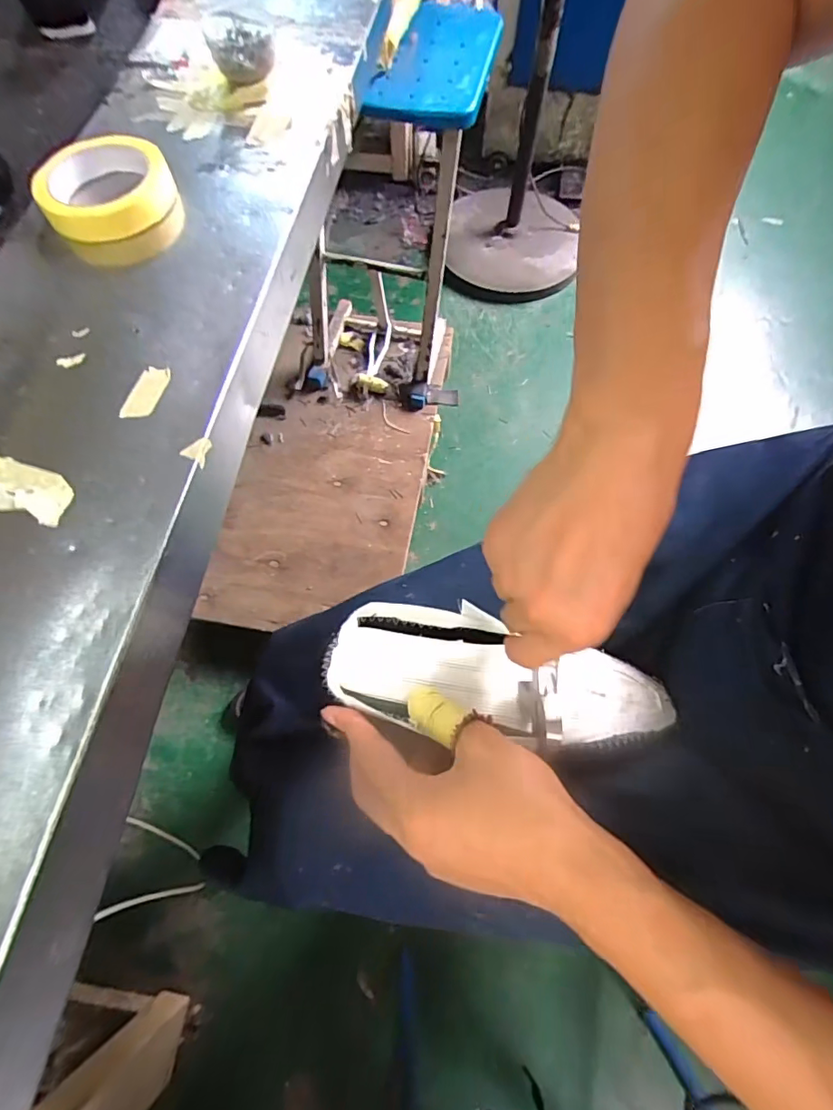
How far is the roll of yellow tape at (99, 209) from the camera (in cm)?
41.0
